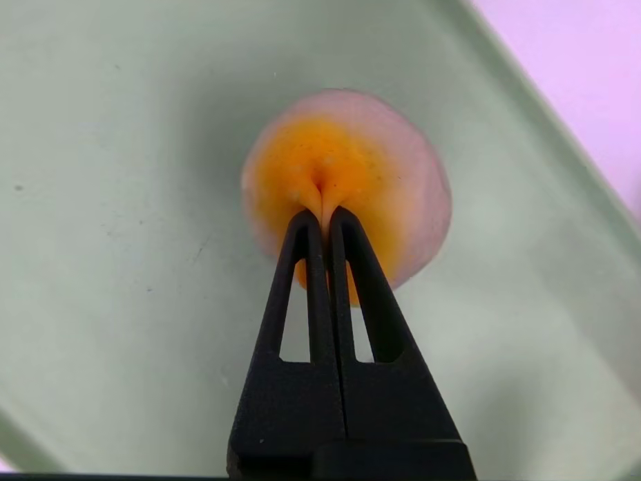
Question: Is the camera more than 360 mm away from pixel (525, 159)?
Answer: no

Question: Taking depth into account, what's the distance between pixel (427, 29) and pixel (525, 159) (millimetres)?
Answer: 68

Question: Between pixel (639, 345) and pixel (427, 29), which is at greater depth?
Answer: pixel (639, 345)

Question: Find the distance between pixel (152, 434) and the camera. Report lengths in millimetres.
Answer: 197

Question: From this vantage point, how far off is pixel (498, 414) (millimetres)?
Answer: 215

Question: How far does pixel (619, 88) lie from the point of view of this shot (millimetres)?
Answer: 199

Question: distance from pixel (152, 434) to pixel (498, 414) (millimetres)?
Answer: 160

